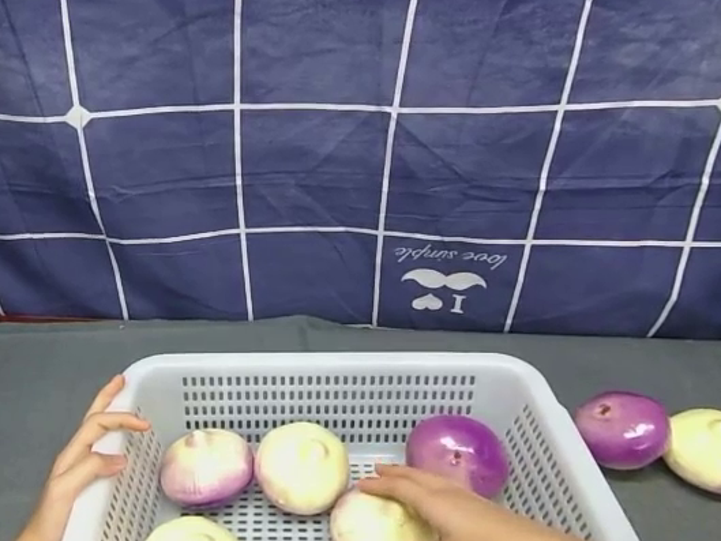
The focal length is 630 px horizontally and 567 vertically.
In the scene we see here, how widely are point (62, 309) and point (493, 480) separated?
1.714 ft

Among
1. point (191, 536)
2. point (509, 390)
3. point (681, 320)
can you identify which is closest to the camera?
point (191, 536)

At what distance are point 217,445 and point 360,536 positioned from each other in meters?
0.13

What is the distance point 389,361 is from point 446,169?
22.1 cm

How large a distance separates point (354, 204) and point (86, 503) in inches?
16.13

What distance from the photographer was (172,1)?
52.9cm

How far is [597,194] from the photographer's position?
0.67 m

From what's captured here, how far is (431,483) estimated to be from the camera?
1.458ft

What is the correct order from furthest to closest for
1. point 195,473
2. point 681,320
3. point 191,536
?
point 681,320 > point 195,473 > point 191,536

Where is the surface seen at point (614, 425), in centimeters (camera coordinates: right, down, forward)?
(20.8, 14.4, 56.9)

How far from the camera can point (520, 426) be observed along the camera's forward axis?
53.6 centimetres

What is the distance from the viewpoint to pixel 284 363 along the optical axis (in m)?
0.54

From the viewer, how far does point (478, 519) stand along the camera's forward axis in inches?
15.77

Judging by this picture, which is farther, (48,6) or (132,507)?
(48,6)

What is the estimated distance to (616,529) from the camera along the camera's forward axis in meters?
0.42

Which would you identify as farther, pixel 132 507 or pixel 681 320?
pixel 681 320

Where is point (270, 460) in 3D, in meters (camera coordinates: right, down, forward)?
(-0.071, 0.165, 0.488)

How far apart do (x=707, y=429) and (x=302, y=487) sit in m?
0.34

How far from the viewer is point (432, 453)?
518 millimetres

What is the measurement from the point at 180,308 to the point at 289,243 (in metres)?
0.16

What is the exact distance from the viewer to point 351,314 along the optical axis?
0.77 metres

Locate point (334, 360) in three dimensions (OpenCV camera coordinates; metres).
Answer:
(-0.024, 0.086, 0.544)

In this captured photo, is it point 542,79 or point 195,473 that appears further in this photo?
point 542,79
